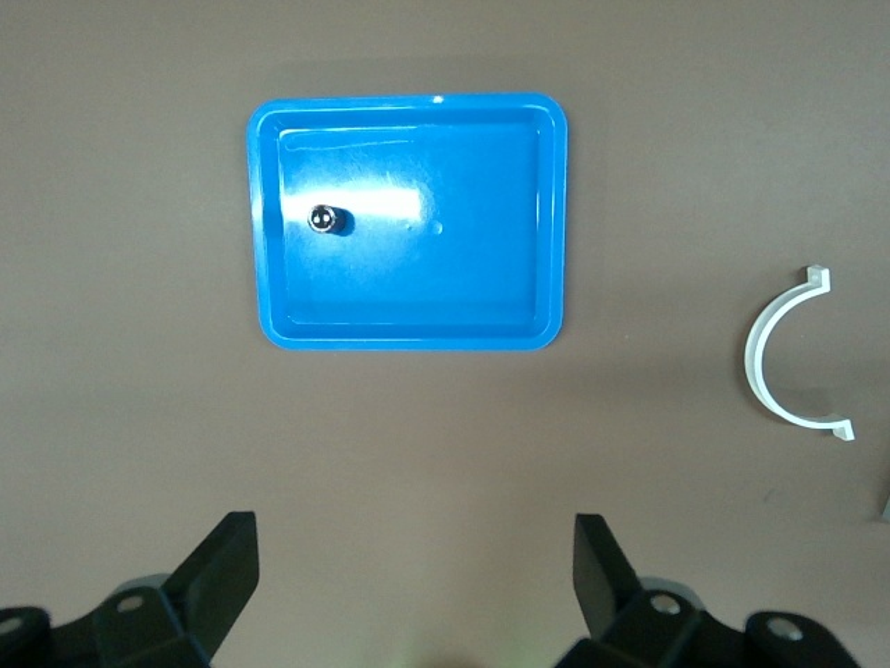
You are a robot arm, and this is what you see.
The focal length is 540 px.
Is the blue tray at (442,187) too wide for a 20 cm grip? yes
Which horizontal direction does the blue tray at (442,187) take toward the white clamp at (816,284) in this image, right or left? right
